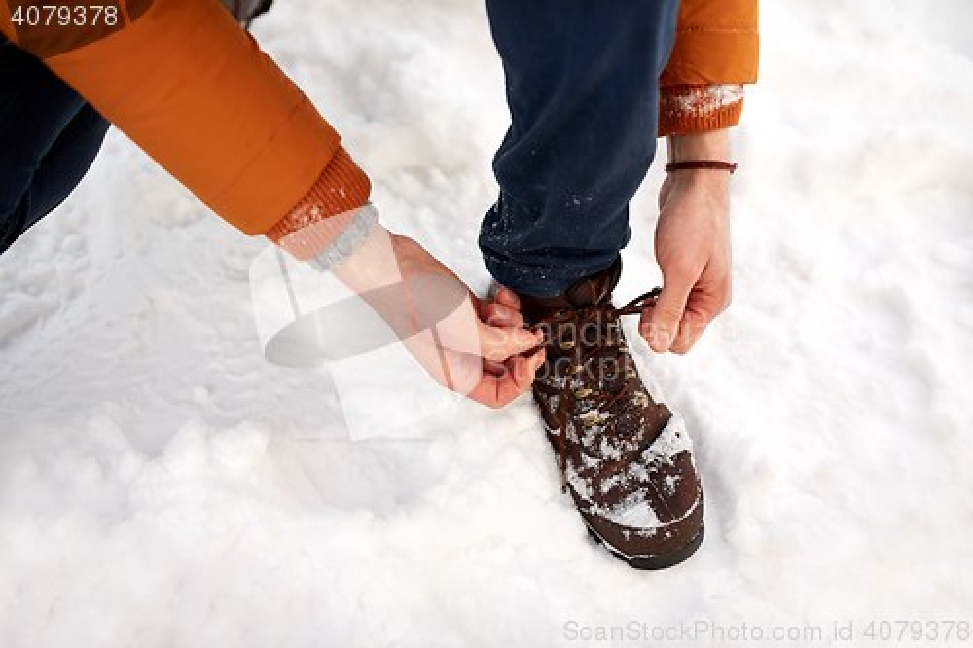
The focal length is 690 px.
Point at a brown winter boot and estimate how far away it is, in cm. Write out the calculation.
Location: (613, 429)
Edge pixels: (567, 292), (664, 565)
Span in the image = √((664 - 567)² + (565 - 292)²) = 290 px
True span ≈ 28.2 cm
Depth = focal length · true span / span in the image = 690 · 28.2 / 290 = 67.1 cm
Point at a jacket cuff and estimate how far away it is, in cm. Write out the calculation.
Location: (324, 209)
Edge pixels: (287, 252), (357, 166)
Span in the image = √((357 - 287)² + (252 - 166)²) = 111 px
True span ≈ 8.2 cm
Depth = focal length · true span / span in the image = 690 · 8.2 / 111 = 51.0 cm
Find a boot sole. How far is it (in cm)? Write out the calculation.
Location: (656, 559)
Edge pixels: (596, 541), (695, 551)
Span in the image = √((695 - 596)² + (551 - 541)²) = 100 px
True span ≈ 9.1 cm
Depth = focal length · true span / span in the image = 690 · 9.1 / 100 = 62.8 cm
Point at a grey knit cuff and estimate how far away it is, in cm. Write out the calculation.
Location: (347, 240)
Edge pixels: (316, 269), (376, 209)
Span in the image = √((376 - 316)² + (269 - 209)²) = 85 px
True span ≈ 6.5 cm
Depth = focal length · true span / span in the image = 690 · 6.5 / 85 = 52.8 cm
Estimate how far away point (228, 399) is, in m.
0.687
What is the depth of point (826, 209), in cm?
89.5
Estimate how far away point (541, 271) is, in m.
0.625
